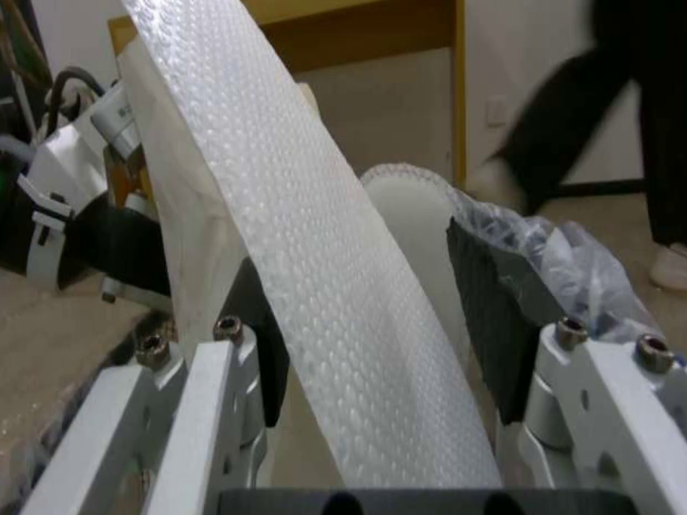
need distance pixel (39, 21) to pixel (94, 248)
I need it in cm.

About 239.7 cm apart.

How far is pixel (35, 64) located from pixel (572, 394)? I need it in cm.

Roughly 289.8 cm.

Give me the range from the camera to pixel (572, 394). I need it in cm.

I'd estimate 7.2 cm.

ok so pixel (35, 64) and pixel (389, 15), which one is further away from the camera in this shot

The more distant is pixel (35, 64).

